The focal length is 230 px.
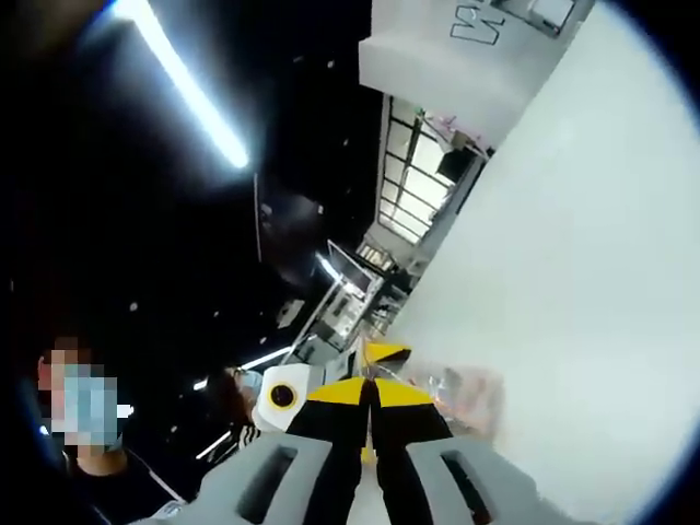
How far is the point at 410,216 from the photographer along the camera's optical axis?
5.431 metres

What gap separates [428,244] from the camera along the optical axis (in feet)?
10.951

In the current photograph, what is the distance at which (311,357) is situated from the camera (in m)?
5.414

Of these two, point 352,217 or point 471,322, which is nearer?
point 471,322

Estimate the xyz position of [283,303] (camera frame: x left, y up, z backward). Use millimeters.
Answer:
(1731, -656, -4756)

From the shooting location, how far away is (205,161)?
162.7 cm

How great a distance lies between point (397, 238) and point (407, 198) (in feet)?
3.677

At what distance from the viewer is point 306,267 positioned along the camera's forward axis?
1.042 metres

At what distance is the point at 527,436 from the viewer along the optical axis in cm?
7.5

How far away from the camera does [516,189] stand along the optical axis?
1.132ft

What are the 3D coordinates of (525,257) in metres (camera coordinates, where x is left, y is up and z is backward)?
(-0.171, 0.016, -0.203)

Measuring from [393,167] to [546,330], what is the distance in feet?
16.337

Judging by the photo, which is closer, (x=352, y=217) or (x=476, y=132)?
(x=476, y=132)

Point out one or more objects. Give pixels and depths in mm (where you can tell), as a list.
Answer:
- bag [465, 399]: 157 mm
- white table [569, 241]

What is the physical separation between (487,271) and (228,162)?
97.71 inches

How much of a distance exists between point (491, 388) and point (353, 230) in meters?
5.561

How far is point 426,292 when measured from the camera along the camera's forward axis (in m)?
0.634

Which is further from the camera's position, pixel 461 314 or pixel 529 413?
pixel 461 314
